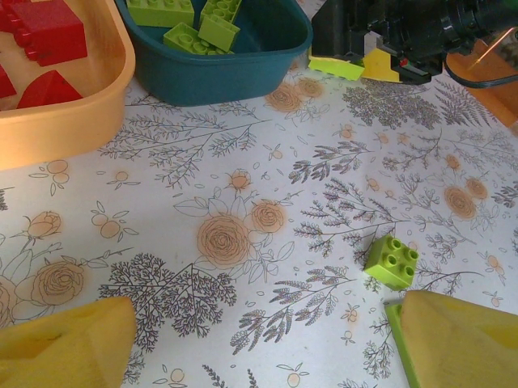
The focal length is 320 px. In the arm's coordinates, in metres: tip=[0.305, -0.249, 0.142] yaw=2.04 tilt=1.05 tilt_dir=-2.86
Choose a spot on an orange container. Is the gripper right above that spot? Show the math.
Orange container: pixel (42, 133)
Where the gripper would land: (205, 354)
Gap right in the image: about -0.113 m
Gap up in the image: about 0.105 m
Image right, in the arm's axes = (cos(yaw), sin(yaw)) = (cos(2.04), sin(2.04)) = (-0.452, 0.892)
Image up, in the arm's axes = (-sin(yaw), cos(yaw)) = (-0.892, -0.452)
Move = gap right * image right + gap up * image up = -0.113 * (-0.452, 0.892) + 0.105 * (-0.892, -0.452) = (-0.043, -0.148) m
Target = tip + move = (0.305, -0.249) + (-0.043, -0.148) = (0.262, -0.397) m
Distance to move = sqrt((-0.043)^2 + (-0.148)^2) = 0.154 m
Lined up (within 0.02 m)? 0.154 >= 0.02, so no
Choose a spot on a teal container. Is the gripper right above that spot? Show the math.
Teal container: pixel (276, 34)
Where the gripper would land: (205, 354)
Gap right in the image: about 0.039 m
Gap up in the image: about 0.296 m
Image right, in the arm's axes = (cos(yaw), sin(yaw)) = (cos(2.04), sin(2.04)) = (-0.452, 0.892)
Image up, in the arm's axes = (-sin(yaw), cos(yaw)) = (-0.892, -0.452)
Move = gap right * image right + gap up * image up = 0.039 * (-0.452, 0.892) + 0.296 * (-0.892, -0.452) = (-0.282, -0.099) m
Target = tip + move = (0.305, -0.249) + (-0.282, -0.099) = (0.023, -0.348) m
Distance to move = sqrt((-0.282)^2 + (-0.099)^2) = 0.299 m
Lined up (within 0.02 m)? 0.299 >= 0.02, so no
